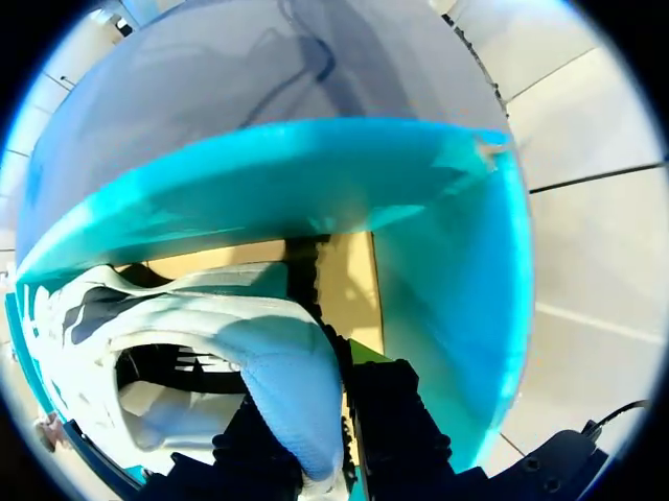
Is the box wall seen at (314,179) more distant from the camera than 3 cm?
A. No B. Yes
B
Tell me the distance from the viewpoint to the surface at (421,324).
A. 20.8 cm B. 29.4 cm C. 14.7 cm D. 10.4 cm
D
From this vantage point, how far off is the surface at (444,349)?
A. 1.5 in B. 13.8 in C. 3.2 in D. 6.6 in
C
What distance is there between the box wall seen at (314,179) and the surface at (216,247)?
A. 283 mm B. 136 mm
B
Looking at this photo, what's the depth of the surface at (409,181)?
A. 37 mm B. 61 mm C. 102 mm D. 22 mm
B
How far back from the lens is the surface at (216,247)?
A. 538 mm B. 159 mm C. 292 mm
B
